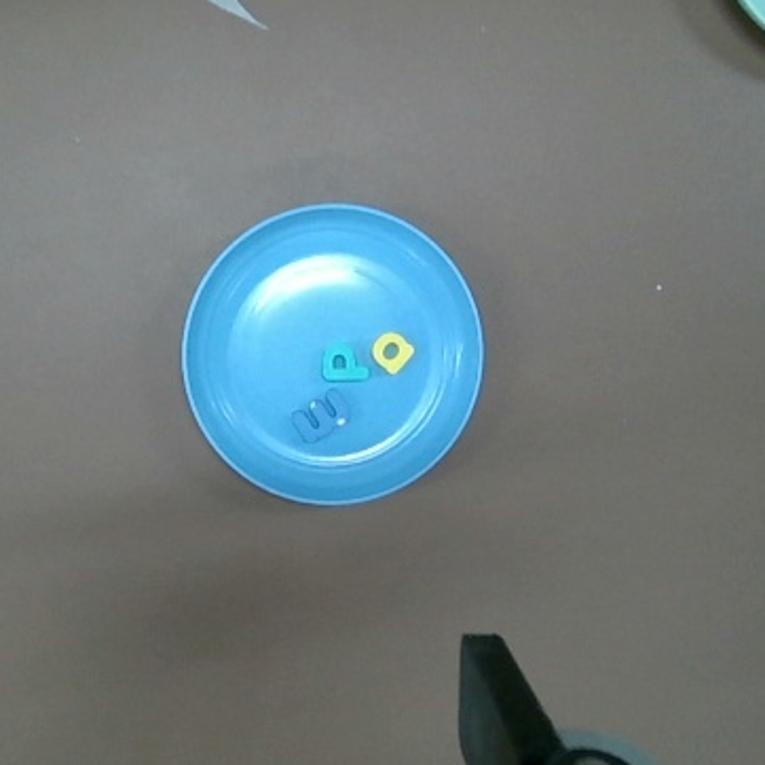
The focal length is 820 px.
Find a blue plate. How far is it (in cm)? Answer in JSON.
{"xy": [296, 402], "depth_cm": 55.2}
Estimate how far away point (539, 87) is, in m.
0.557
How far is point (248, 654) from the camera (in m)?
0.567
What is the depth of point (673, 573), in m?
0.574
